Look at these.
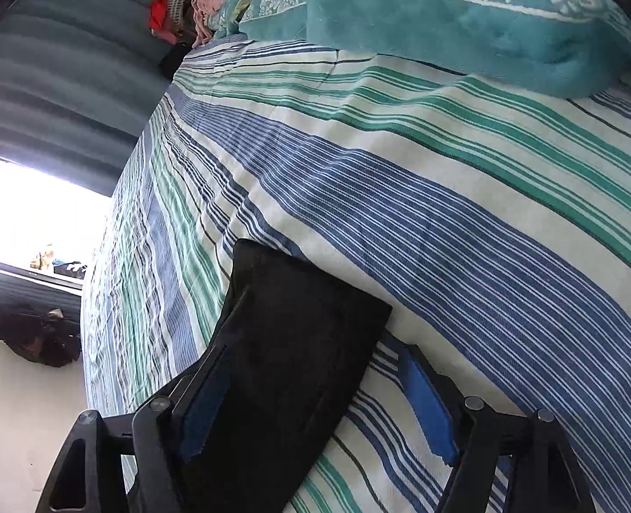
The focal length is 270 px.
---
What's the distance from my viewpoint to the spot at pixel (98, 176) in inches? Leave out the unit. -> 59.2
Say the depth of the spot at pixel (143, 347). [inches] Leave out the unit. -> 13.2
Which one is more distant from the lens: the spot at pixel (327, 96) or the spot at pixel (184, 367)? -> spot at pixel (184, 367)
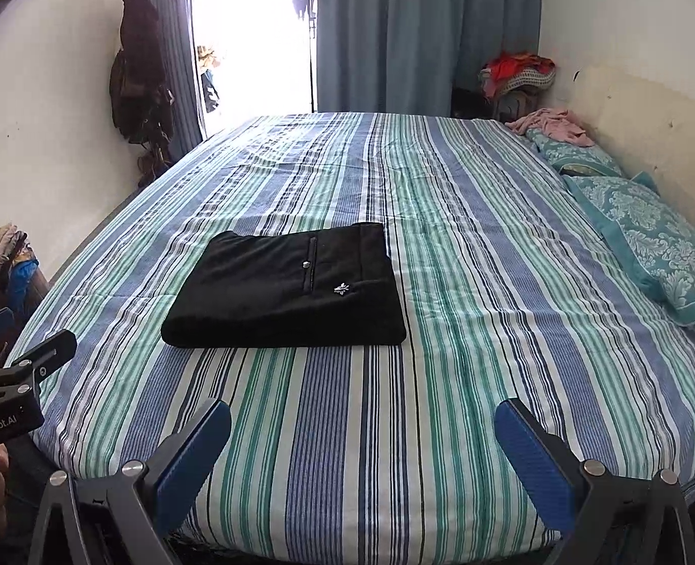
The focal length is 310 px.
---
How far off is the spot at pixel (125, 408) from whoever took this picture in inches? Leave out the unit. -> 11.8
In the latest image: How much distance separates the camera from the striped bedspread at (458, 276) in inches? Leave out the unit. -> 19.5
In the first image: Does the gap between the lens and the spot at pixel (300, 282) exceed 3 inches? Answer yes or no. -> Yes.
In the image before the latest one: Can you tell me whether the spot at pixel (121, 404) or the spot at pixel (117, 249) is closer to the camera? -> spot at pixel (121, 404)
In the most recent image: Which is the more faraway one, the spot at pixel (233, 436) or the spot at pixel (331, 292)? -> spot at pixel (331, 292)
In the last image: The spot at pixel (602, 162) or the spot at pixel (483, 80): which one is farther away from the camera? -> spot at pixel (483, 80)
